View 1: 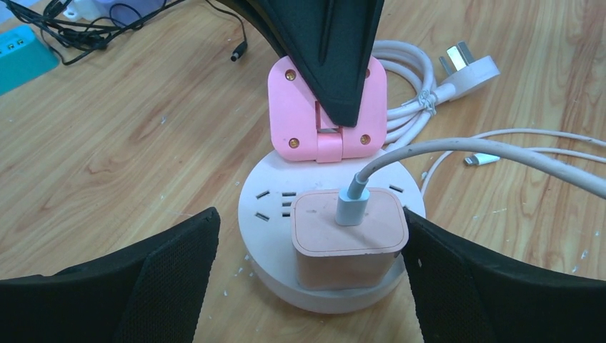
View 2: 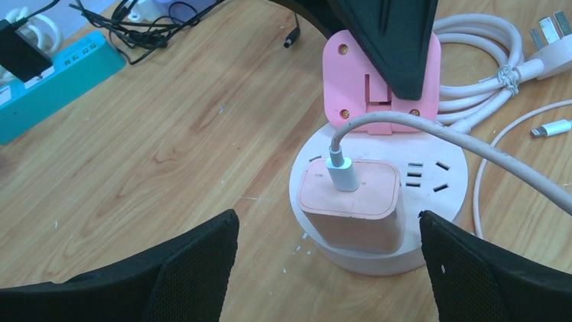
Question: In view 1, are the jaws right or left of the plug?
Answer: left

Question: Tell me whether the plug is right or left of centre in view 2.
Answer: right

